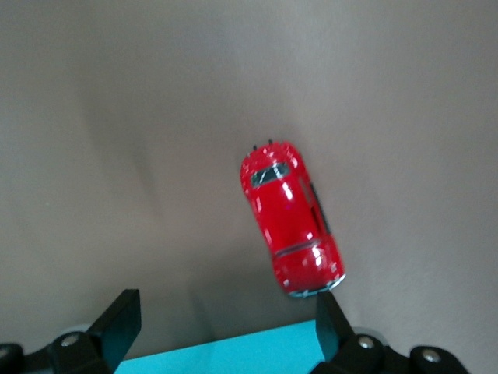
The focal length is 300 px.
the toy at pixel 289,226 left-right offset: Right 3 centimetres.
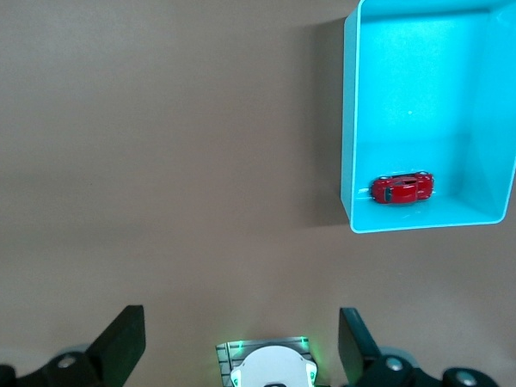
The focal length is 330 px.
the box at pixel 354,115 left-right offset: Right 13 centimetres.
